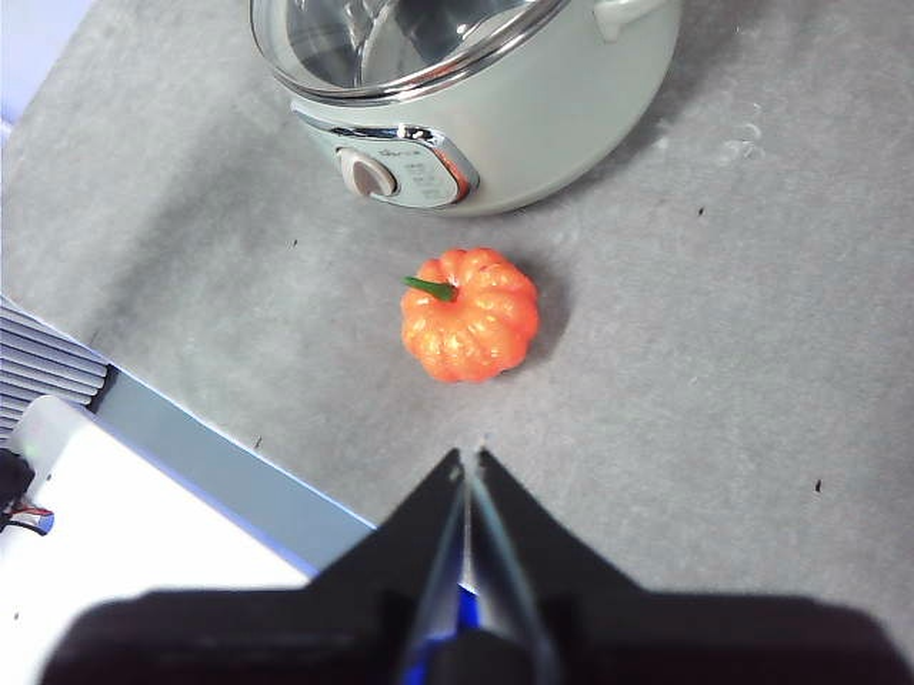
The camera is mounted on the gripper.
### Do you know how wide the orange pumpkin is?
80mm

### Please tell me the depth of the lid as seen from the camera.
469mm

